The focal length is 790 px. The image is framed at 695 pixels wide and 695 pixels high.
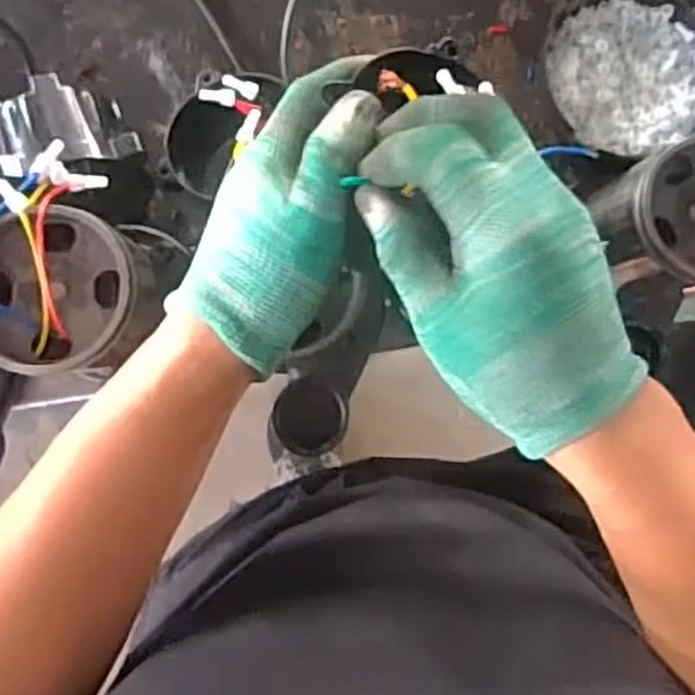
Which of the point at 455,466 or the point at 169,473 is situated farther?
the point at 455,466

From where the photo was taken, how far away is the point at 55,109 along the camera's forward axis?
48.9cm

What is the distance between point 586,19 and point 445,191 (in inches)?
16.19

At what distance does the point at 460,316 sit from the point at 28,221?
0.835 ft

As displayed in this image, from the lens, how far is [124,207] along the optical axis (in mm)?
544

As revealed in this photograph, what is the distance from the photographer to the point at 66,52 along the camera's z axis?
2.031ft

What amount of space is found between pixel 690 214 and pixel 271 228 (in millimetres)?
278

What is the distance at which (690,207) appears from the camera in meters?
0.463

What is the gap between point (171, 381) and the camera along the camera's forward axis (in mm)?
341

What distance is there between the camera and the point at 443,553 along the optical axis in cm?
40.2

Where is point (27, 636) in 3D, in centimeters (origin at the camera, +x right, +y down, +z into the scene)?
(-12.5, 11.2, 34.5)

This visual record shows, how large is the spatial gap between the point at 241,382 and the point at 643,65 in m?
0.444

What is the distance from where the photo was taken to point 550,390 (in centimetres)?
29.5

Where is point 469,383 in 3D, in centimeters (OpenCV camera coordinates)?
(4.9, 1.3, 30.9)

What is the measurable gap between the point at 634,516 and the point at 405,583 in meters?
0.119

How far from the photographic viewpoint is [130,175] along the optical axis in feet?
1.759

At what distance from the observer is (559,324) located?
28.7 centimetres

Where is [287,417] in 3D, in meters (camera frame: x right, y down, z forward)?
(-0.041, 0.047, 0.585)

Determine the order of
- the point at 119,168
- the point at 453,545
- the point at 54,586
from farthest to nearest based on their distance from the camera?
1. the point at 119,168
2. the point at 453,545
3. the point at 54,586

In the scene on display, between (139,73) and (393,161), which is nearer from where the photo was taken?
(393,161)

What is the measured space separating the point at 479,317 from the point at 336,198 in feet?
0.276

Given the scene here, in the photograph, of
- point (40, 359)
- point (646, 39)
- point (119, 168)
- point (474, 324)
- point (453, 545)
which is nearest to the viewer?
point (474, 324)

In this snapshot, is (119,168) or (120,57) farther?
(120,57)
